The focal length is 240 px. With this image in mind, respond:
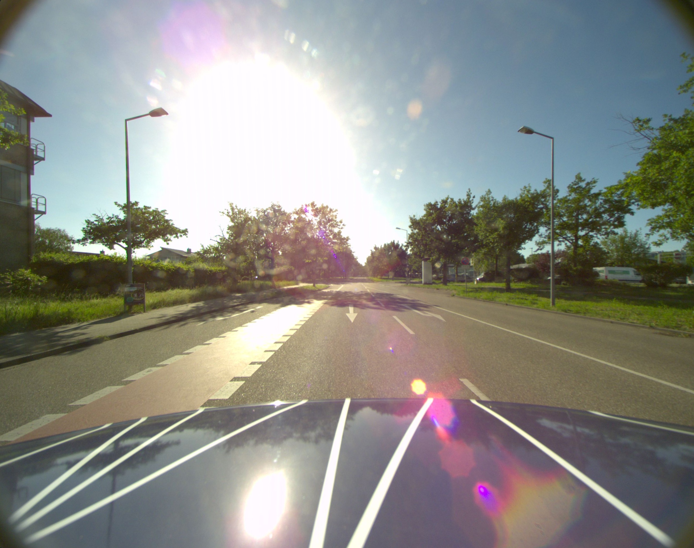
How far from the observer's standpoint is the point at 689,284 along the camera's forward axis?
17.8 meters

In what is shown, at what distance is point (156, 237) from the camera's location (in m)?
13.0

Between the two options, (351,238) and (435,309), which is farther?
(351,238)

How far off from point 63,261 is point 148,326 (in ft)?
40.8

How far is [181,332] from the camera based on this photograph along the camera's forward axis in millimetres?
8006

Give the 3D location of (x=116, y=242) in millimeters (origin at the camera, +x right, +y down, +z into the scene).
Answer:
(-11629, -1719, 12224)

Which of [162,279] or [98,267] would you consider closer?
[98,267]

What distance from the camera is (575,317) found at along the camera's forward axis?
998cm

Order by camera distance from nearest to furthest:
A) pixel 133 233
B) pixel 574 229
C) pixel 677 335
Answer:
1. pixel 677 335
2. pixel 133 233
3. pixel 574 229

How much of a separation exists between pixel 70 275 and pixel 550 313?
1046 inches

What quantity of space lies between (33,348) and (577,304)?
66.7ft

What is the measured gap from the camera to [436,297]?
772 inches

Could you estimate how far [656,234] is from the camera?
28.7 feet

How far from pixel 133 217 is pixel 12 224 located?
9912mm

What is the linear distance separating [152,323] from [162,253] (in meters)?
68.6

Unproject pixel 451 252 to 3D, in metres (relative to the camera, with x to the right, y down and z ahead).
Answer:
(11.04, -2.58, 26.14)

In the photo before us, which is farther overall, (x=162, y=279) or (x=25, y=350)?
(x=162, y=279)

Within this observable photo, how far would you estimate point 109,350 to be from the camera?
6.16m

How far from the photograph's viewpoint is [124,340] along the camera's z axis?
707cm

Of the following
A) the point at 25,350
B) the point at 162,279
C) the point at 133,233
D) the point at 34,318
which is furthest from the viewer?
the point at 162,279

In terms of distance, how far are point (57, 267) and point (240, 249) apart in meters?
12.3

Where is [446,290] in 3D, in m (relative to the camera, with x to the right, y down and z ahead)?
(10.30, 1.44, 25.58)

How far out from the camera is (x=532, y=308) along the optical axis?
12389 mm
